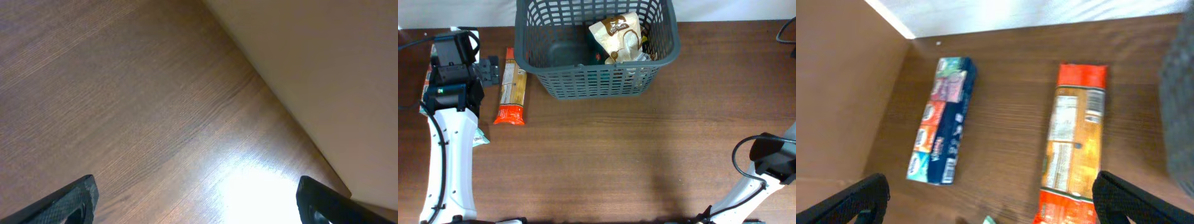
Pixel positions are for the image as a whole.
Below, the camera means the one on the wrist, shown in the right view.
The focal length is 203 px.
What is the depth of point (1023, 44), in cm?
47.1
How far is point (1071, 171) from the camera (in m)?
0.309
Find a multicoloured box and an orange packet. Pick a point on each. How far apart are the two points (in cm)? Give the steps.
Multicoloured box: at (943, 121), depth: about 39.0 cm
Orange packet: at (1082, 149), depth: about 31.5 cm
Offset across the image: about 23.9 cm
Depth offset = 39.0 - 31.5 = 7.5 cm
Total distance = sqrt(offset across the image^2 + depth offset^2) = sqrt(23.9^2 + 7.5^2) = 25.0 cm
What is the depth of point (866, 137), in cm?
50.2
